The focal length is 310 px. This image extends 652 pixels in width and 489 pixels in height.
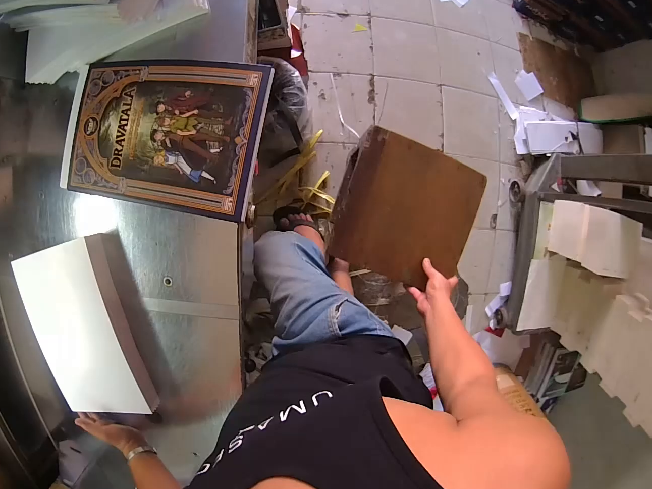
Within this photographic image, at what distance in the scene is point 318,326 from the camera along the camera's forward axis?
49.4cm

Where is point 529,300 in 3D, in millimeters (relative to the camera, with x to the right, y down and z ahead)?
(853, 217, 1080)

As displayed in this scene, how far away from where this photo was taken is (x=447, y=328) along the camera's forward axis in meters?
0.49

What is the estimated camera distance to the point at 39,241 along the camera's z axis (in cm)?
38.2

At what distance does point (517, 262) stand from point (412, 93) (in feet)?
2.60

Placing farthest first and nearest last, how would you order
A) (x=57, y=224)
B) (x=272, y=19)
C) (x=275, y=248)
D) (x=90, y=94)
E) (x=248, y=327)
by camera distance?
(x=248, y=327) > (x=275, y=248) > (x=272, y=19) > (x=57, y=224) > (x=90, y=94)

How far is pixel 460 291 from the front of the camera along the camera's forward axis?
1.25 metres

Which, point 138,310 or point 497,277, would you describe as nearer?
point 138,310

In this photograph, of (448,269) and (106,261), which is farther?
(448,269)

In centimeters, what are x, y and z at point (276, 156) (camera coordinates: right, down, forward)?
(-17.5, -32.2, 110.3)

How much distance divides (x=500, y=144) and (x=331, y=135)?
0.71 metres

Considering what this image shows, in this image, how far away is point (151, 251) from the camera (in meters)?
0.40

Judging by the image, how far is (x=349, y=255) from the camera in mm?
656

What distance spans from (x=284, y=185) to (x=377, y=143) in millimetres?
595

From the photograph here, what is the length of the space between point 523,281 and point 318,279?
0.99 metres

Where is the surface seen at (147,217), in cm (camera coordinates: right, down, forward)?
(-25.2, -4.0, 39.4)

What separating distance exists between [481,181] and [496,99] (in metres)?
0.73

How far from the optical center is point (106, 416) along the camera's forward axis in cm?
43.6

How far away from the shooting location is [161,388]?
17.58 inches

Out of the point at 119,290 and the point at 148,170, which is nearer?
the point at 148,170

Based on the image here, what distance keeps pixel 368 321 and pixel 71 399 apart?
56.7cm

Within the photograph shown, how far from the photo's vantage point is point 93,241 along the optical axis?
371 millimetres

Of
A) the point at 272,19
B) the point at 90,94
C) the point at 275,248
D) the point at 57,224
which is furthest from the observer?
the point at 275,248
